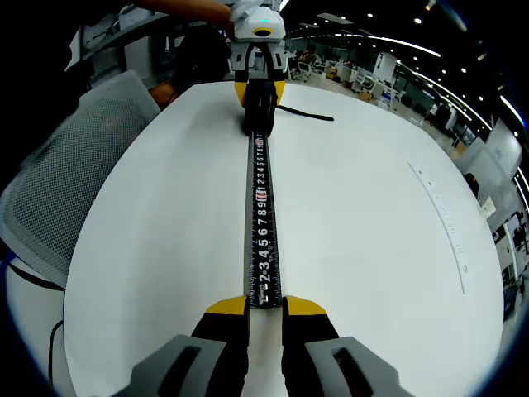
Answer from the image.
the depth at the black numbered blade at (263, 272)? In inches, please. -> The camera is 5 in from the black numbered blade at (263, 272).
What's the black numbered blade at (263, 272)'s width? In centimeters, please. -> I'd say 2 cm.
